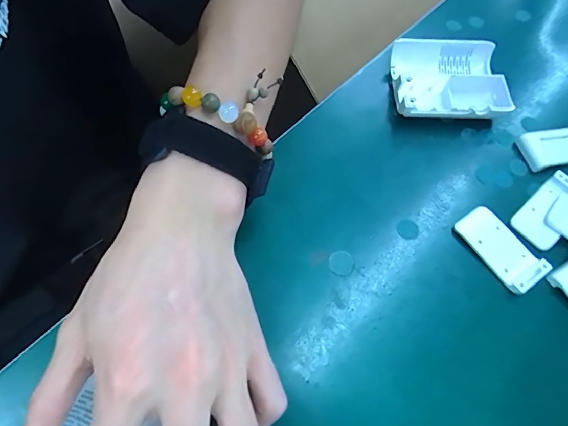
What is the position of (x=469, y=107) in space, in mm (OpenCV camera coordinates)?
(131, -75, 275)

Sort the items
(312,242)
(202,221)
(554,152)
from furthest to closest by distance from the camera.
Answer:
(554,152)
(312,242)
(202,221)

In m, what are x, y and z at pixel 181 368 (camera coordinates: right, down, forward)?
(-0.043, 0.064, 0.160)

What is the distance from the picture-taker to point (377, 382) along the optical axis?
21.8 cm

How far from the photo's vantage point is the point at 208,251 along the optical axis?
18.8 centimetres

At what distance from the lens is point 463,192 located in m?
0.27

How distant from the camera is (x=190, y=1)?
230 millimetres

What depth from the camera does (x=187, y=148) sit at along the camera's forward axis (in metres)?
0.19

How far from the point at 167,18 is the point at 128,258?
153 mm

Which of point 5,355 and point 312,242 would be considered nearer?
point 312,242

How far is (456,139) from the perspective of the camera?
0.29m

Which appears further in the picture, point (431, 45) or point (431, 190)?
point (431, 45)

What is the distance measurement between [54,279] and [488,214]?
311 mm

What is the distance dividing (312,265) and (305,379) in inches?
2.65

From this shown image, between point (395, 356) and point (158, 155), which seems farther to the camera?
point (395, 356)

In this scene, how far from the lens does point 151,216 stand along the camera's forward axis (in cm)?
18.2

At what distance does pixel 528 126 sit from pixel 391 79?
0.11 meters

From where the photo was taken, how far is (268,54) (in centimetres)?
21.8

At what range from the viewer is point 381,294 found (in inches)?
9.38

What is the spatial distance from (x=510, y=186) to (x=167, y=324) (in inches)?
9.49

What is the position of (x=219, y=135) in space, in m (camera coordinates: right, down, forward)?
(-0.034, -0.041, 0.203)

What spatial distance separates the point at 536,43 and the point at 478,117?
13.0 cm

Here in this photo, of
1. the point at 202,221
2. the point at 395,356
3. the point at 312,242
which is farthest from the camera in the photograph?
the point at 312,242
